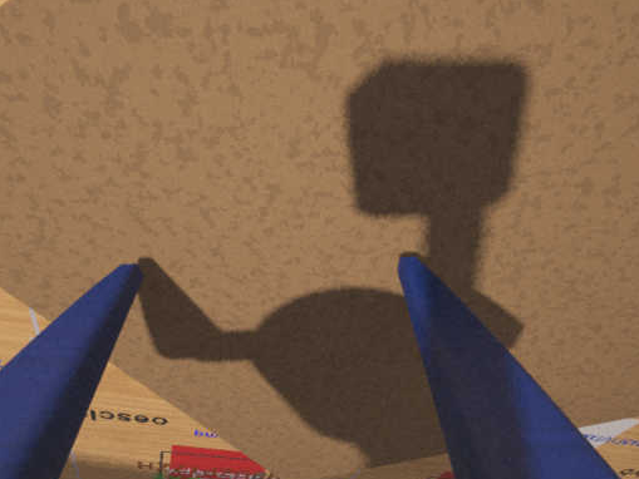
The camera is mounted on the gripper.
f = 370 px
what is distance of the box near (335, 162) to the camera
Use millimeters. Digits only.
88

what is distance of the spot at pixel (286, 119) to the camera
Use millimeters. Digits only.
80

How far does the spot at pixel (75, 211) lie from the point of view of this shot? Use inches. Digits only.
3.7

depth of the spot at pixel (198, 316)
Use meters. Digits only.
0.123

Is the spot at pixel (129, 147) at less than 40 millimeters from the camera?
nope

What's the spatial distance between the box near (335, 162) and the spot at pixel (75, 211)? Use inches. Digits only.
2.7

